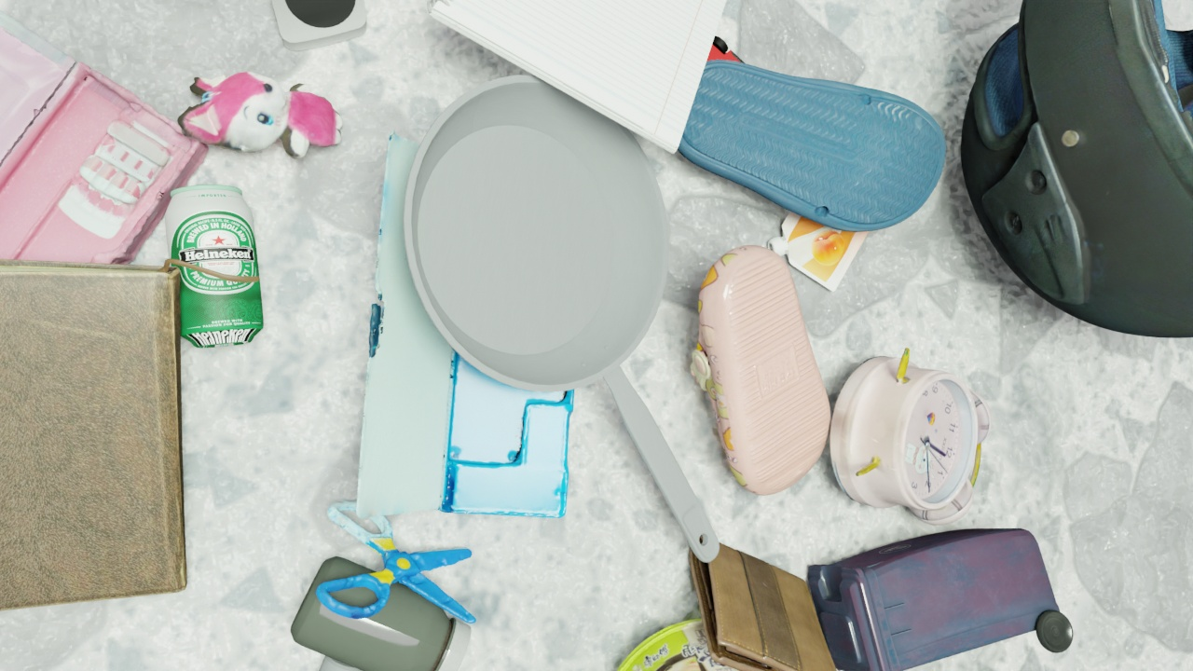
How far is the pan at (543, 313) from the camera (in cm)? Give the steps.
Edge pixels: (494, 81), (711, 559)
Real size across the line of sight ~ 35.3 cm
Size in pixels = sqrt((711 - 494)**2 + (559 - 81)**2) = 525 px
Focal length ~ 860 px
Depth = focal length * real size / size in pixels = 860 * 35.3 / 525 = 57.8 cm
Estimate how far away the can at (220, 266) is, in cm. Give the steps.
Edge pixels: (205, 185), (222, 345)
Real size across the line of sight ~ 10.5 cm
Size in pixels = sqrt((222 - 205)**2 + (345 - 185)**2) = 161 px
Depth = focal length * real size / size in pixels = 860 * 10.5 / 161 = 56.1 cm
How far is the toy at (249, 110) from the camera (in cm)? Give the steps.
Edge pixels: (187, 109), (339, 139)
Real size across the line of sight ~ 10.3 cm
Size in pixels = sqrt((339 - 187)**2 + (139 - 109)**2) = 155 px
Depth = focal length * real size / size in pixels = 860 * 10.3 / 155 = 57.1 cm
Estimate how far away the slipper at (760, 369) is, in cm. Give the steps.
Edge pixels: (721, 256), (790, 486)
Real size across the line of sight ~ 17.5 cm
Size in pixels = sqrt((790 - 721)**2 + (486 - 256)**2) = 240 px
Depth = focal length * real size / size in pixels = 860 * 17.5 / 240 = 62.7 cm
